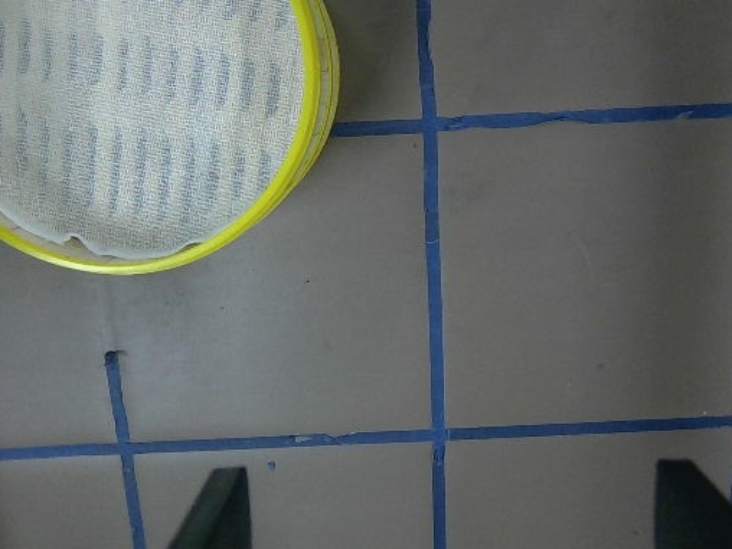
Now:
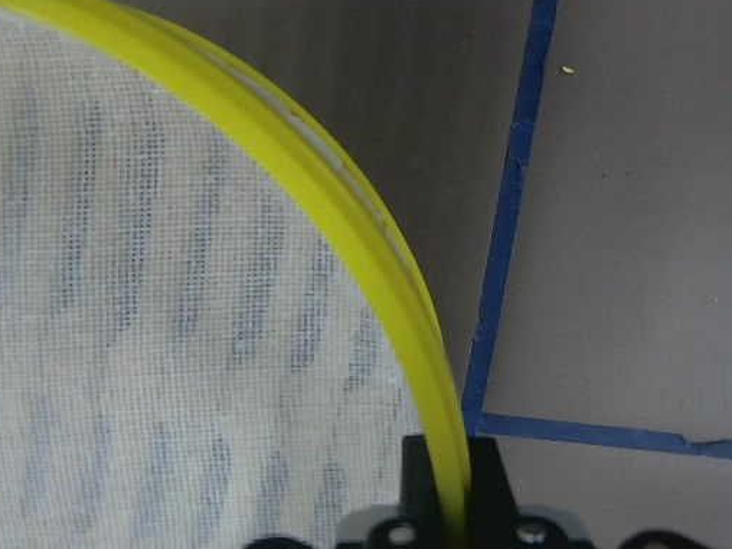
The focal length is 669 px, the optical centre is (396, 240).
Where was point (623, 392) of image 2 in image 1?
out of view
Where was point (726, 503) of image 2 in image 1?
out of view
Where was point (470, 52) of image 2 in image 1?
out of view
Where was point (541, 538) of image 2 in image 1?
on the gripper
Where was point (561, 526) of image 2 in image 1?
on the gripper
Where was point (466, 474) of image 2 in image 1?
on the gripper
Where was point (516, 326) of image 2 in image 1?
out of view
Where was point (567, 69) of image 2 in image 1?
out of view
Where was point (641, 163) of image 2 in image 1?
out of view
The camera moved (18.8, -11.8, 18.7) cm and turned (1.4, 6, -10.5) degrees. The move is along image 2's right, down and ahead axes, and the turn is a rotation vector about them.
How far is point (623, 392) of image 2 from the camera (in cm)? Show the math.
Match in image 1: out of view, so can't triangulate
Depth ≈ 30.8 cm
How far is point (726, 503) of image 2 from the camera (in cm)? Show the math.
Match in image 1: out of view, so can't triangulate
Depth ≈ 32.4 cm
